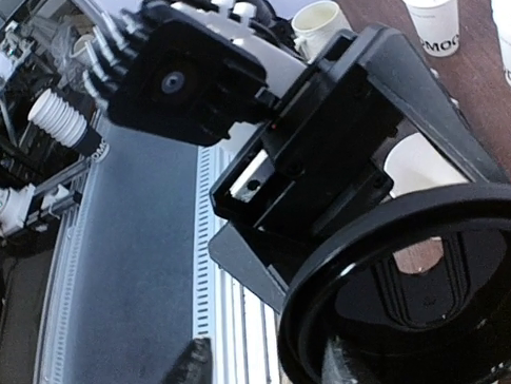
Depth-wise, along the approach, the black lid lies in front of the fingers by 0.4 inches.
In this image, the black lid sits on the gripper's right.
